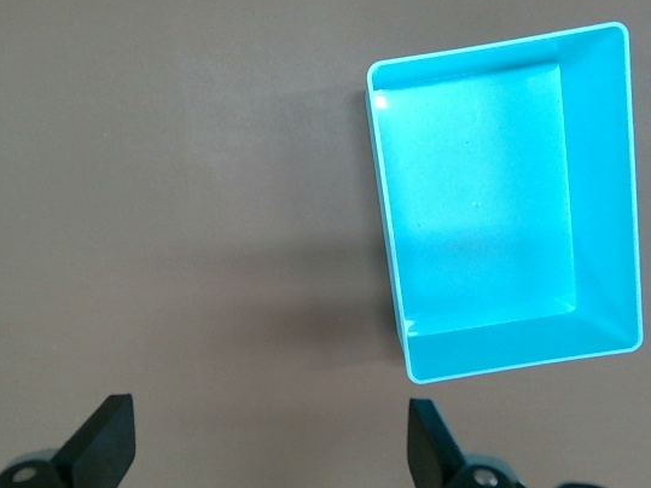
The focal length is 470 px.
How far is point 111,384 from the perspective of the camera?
575mm

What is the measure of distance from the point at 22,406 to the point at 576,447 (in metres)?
0.709

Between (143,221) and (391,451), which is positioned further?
(391,451)

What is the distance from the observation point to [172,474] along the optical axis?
1.957 ft

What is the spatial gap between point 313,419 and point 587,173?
430 millimetres

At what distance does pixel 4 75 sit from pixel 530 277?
0.660 m

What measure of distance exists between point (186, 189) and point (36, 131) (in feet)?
0.611

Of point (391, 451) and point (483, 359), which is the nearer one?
point (483, 359)

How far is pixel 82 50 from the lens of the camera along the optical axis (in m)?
0.513

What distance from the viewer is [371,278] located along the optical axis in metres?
0.564

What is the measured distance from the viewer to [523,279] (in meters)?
0.571

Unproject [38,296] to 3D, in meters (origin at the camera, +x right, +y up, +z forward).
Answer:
(-0.353, -0.065, 0.555)

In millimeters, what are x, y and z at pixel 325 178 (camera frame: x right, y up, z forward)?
(-1, 76, 544)

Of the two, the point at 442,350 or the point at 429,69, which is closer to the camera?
the point at 429,69

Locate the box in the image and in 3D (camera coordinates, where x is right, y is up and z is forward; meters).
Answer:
(509, 202), at (0.215, 0.049, 0.555)

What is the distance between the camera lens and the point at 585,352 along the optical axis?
0.493m

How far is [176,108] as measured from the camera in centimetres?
52.6

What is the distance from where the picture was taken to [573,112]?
20.66 inches
